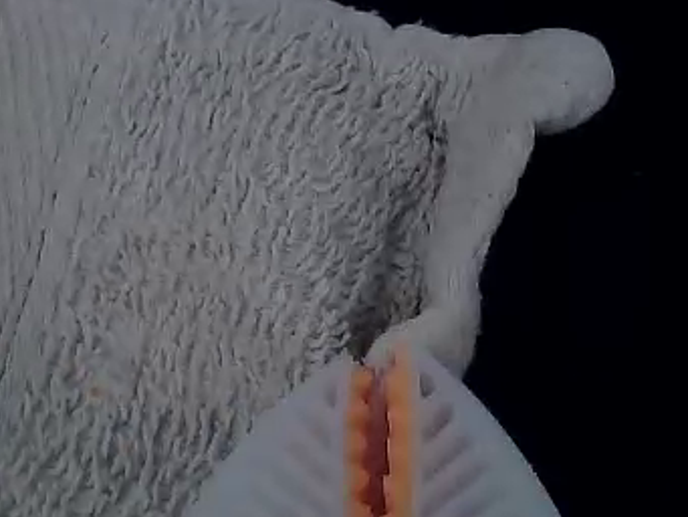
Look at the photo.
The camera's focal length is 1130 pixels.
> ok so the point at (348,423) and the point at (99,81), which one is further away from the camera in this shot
the point at (99,81)
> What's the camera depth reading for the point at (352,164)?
5.1 inches
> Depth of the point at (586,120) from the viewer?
5.0 inches
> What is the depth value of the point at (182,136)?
5.2 inches
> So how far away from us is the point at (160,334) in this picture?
5.0 inches
